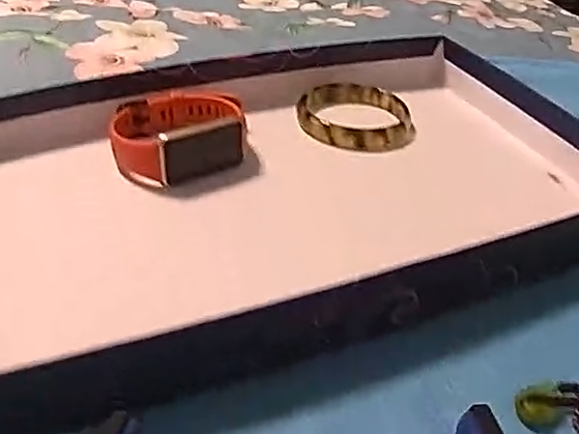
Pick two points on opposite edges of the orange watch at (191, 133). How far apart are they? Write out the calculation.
Real size ≈ 6.2 cm
Edge pixels: (113, 153), (244, 120)
Size in the image = √((244 - 113)² + (153 - 120)²) = 135 px
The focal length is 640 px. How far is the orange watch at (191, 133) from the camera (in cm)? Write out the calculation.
Depth = focal length · real size / size in the image = 640 · 6.2 / 135 = 29.4 cm
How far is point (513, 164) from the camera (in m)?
0.323
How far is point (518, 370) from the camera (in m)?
0.211
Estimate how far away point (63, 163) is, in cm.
29.5
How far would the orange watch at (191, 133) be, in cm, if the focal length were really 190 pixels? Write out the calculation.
Depth = focal length · real size / size in the image = 190 · 6.2 / 135 = 8.7 cm
